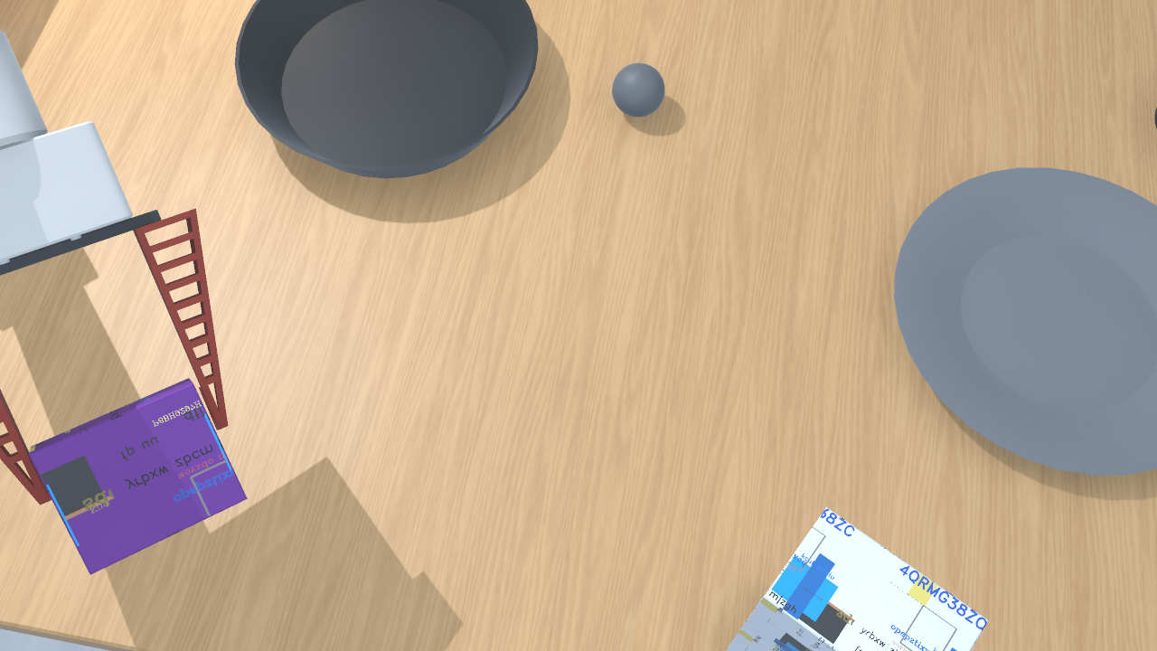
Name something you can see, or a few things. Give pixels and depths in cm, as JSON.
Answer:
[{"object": "box", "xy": [137, 475], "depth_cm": 55.6}, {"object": "plate", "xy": [1039, 316], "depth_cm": 80.8}]

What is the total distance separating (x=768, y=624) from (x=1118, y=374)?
1.255ft

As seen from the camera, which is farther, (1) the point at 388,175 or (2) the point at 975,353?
(1) the point at 388,175

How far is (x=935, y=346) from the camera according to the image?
785 millimetres

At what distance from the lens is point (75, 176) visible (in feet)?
1.746

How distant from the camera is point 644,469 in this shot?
29.64 inches

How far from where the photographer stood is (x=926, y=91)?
908 mm

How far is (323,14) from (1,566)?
19.74 inches

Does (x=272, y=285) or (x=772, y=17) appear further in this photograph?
(x=772, y=17)

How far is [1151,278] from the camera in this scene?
820mm

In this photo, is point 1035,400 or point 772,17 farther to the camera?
point 772,17

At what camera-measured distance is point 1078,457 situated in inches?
29.27

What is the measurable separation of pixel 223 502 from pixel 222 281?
0.933ft

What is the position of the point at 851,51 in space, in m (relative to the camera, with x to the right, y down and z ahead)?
(0.233, -0.233, 0.926)

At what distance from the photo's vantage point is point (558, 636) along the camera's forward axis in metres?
0.700

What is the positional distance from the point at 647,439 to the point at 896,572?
246 mm

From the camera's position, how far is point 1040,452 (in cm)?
74.4

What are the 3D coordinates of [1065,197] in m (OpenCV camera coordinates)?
(0.379, -0.100, 0.845)
